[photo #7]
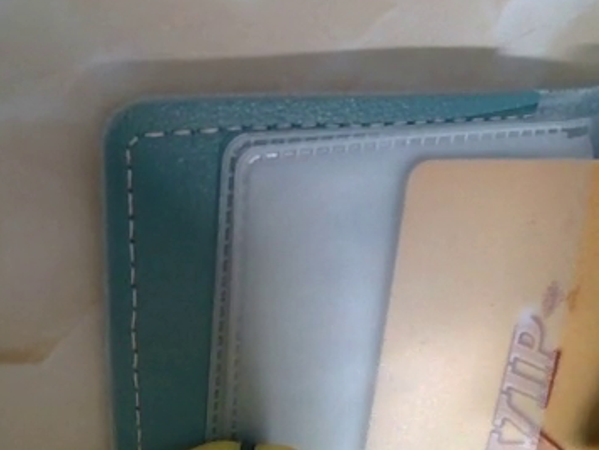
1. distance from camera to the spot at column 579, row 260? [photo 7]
10.5 cm
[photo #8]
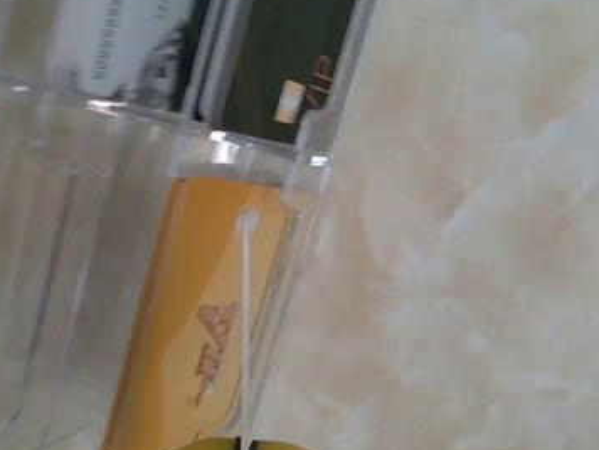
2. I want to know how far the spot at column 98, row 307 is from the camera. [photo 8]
22.2 cm
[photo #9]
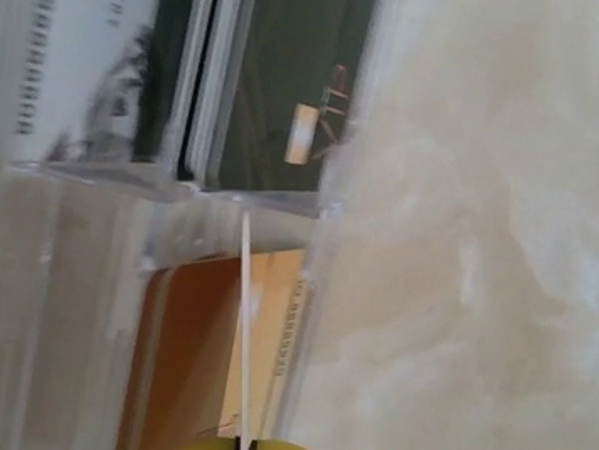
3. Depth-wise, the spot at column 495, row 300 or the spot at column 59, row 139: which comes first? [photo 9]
The spot at column 59, row 139
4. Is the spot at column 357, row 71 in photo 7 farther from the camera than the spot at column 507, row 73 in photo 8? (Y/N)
N
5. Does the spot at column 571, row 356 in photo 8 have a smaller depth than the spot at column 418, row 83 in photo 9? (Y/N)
N
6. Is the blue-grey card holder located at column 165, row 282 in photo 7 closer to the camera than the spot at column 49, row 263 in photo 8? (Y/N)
Y
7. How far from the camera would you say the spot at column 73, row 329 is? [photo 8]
22.5 cm
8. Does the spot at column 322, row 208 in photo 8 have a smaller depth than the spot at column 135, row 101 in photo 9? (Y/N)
N
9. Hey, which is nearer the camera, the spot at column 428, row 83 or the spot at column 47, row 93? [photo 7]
The spot at column 47, row 93
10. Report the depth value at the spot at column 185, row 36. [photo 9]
9.9 cm
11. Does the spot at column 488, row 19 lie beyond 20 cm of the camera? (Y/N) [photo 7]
N
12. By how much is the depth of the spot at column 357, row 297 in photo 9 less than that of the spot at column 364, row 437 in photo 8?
5.5 cm
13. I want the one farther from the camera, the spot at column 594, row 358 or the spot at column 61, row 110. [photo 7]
The spot at column 594, row 358
